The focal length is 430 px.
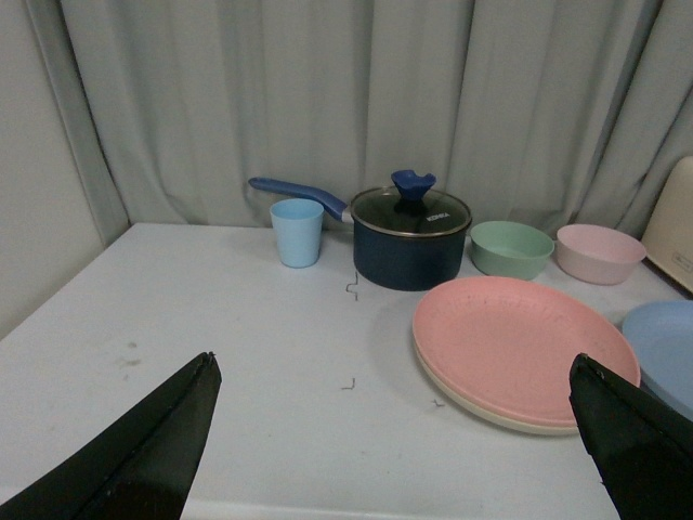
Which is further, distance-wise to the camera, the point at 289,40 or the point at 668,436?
the point at 289,40

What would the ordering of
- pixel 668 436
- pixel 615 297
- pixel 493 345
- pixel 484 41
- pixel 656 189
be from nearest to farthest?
pixel 668 436
pixel 493 345
pixel 484 41
pixel 615 297
pixel 656 189

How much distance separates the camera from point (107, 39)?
56.0 centimetres

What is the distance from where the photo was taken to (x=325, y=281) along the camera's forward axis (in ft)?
1.996

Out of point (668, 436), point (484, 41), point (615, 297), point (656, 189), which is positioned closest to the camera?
point (668, 436)

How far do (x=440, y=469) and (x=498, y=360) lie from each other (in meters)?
0.149

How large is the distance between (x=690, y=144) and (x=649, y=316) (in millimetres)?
273

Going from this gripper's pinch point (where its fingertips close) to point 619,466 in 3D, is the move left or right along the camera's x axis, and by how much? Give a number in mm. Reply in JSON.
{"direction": "right", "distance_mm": 45}

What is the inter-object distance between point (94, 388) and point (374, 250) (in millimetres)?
353

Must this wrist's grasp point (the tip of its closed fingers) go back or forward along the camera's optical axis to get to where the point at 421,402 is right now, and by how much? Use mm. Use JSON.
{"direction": "forward", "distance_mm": 315}

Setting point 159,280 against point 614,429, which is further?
point 159,280

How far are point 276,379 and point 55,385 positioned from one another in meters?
0.224

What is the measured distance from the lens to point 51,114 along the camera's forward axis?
21.90 inches

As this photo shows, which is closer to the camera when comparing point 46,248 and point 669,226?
point 46,248

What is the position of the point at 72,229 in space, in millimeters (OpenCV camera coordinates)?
(-389, -53, 609)

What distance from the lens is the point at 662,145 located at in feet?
2.024

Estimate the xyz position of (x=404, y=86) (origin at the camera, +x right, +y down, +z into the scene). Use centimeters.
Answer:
(8.0, -24.5, 58.7)

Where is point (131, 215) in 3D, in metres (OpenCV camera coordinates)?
(-0.367, -0.088, 0.737)

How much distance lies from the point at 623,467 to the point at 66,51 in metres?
0.724

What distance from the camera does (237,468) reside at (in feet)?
1.173

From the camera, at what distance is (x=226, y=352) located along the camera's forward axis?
477mm

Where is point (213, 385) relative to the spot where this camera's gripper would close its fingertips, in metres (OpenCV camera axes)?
(-0.039, 0.006, -0.003)

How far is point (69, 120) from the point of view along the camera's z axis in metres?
0.583

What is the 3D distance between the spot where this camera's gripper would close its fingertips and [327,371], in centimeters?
36.4

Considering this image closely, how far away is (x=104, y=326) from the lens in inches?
20.38

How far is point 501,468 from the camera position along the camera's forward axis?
35.9 cm

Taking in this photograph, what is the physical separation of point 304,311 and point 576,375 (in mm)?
461
